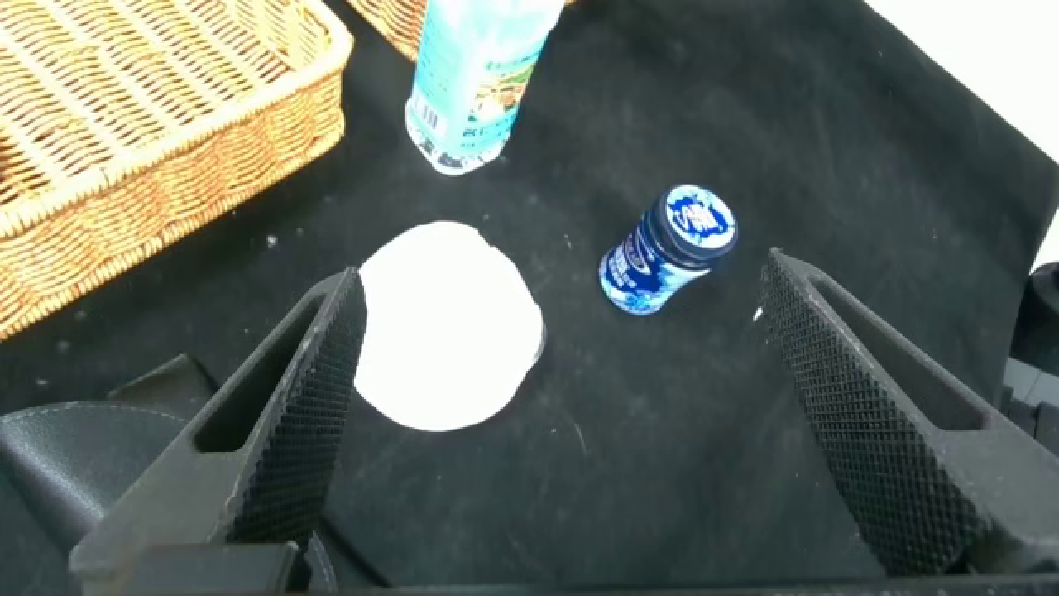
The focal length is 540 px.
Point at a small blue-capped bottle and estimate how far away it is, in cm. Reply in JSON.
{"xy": [670, 252], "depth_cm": 28.2}
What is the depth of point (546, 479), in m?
0.28
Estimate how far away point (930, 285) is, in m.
0.45
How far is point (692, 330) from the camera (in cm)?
34.9
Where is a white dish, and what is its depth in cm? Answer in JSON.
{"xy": [449, 326], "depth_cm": 27.2}
